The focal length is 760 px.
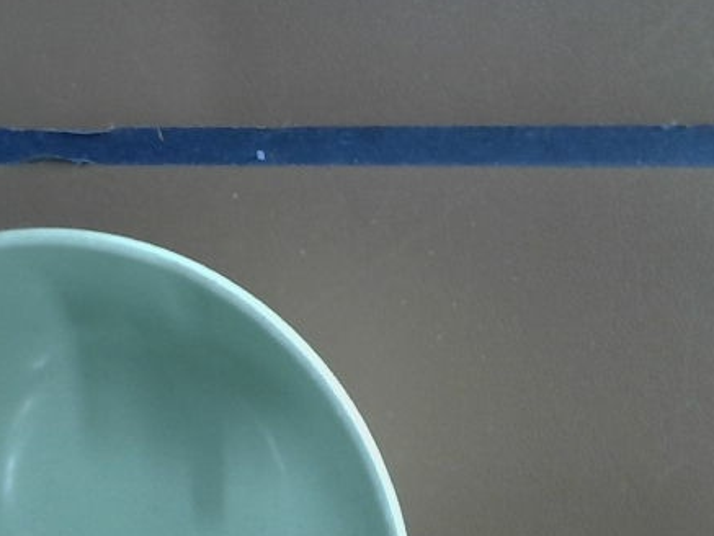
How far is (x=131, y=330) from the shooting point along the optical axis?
186mm

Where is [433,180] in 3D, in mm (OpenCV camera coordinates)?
(19, -22, 188)

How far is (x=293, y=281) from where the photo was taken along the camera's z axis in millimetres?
192

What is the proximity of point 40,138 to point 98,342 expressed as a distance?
0.058 m

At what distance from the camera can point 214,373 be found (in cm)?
18.8

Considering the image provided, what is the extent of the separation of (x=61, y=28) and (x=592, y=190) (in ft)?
0.470

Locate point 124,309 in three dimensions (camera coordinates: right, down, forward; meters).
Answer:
(-0.056, 0.010, 0.182)

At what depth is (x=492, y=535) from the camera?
0.189m

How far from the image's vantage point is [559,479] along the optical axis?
18.8 centimetres

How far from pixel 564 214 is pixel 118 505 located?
133 millimetres

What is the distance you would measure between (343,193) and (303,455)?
0.066m

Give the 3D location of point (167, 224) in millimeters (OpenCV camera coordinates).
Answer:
(-49, -11, 194)

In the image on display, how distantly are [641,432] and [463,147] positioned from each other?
0.081m

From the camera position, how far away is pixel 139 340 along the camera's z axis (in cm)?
18.7

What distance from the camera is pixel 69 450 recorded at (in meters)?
0.191

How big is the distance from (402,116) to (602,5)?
0.181 feet

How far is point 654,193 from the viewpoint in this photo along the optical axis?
0.184 m

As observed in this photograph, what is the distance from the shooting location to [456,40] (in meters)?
0.187
